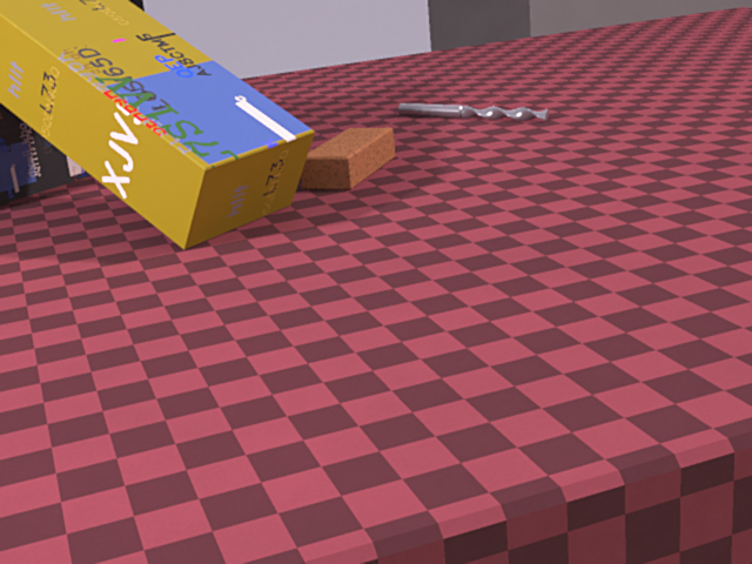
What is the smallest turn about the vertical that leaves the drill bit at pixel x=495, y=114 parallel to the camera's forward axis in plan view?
54°
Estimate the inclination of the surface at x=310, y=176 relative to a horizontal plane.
90°
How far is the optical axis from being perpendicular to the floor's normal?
20°
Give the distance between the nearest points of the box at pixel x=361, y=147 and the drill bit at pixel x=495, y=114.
0.074 meters
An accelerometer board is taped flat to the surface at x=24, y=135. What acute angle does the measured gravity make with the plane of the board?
0°
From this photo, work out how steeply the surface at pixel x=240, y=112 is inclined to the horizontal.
29°
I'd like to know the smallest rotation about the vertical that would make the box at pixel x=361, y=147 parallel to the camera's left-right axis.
70°
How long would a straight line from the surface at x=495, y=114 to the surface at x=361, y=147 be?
0.111 meters
